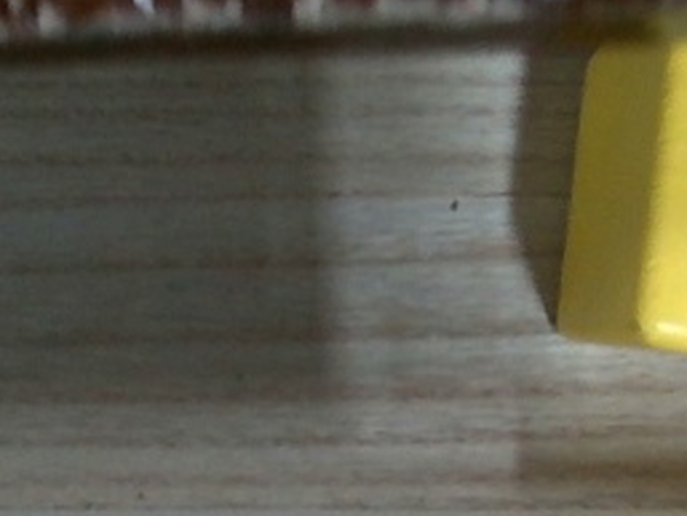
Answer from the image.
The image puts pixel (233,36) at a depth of 17.8 cm.
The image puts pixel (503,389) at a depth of 18.1 cm.
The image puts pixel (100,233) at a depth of 18.1 cm.
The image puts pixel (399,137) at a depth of 18.3 cm.
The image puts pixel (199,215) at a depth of 18.2 cm.
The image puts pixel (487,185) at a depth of 18.3 cm.
